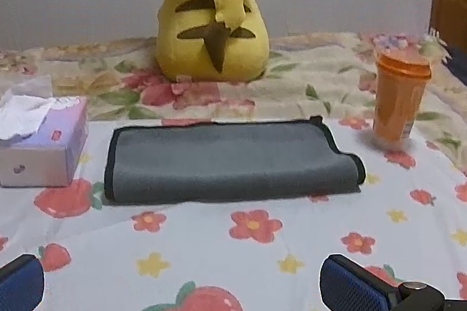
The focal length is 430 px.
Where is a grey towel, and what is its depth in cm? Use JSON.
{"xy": [228, 163], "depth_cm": 51.5}
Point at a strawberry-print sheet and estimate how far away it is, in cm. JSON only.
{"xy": [238, 251], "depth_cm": 39.7}
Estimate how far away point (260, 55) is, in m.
0.856
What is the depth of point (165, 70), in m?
0.880
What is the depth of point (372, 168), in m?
0.534
